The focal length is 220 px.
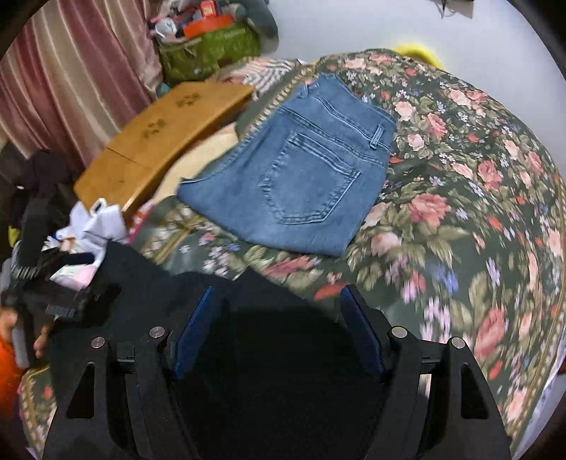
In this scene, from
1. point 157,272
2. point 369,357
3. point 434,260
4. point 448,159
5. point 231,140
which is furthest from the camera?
point 231,140

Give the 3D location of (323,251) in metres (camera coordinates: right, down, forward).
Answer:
(0.048, 0.017, 0.220)

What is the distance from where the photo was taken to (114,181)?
387 millimetres

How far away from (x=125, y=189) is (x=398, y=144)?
535mm

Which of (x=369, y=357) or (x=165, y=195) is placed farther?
(x=165, y=195)

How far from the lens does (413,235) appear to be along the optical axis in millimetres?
166

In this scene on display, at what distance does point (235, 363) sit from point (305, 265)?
4.86 inches

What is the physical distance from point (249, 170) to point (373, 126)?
219mm

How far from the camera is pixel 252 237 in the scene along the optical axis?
0.916ft

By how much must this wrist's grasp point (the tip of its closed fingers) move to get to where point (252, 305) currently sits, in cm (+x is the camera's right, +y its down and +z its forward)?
(-1.7, 1.1, 1.3)

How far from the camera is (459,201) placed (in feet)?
0.551

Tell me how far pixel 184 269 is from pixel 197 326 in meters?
0.197

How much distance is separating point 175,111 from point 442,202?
2.046 ft

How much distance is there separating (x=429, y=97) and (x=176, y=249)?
548 mm

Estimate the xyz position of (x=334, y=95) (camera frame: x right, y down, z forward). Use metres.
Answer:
(0.099, -0.238, 0.308)

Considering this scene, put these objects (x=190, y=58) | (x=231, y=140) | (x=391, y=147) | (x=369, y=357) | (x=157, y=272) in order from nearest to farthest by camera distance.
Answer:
(x=369, y=357) → (x=157, y=272) → (x=391, y=147) → (x=231, y=140) → (x=190, y=58)

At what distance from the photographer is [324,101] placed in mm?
306

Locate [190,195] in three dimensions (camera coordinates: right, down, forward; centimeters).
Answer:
(-12.0, -5.5, 28.3)

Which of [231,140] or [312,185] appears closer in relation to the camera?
[312,185]

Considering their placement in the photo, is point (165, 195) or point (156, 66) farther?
point (156, 66)

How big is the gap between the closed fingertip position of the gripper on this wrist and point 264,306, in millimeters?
18

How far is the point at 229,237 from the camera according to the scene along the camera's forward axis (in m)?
0.285

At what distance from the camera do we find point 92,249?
306 millimetres

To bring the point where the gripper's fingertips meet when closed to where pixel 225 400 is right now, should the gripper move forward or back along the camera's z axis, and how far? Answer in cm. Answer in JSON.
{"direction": "back", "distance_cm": 2.8}

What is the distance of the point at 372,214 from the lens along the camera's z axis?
0.238 m

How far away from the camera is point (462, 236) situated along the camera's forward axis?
0.138 m

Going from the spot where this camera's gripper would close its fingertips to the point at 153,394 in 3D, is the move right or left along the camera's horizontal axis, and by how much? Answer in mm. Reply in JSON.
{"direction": "left", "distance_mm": 35}
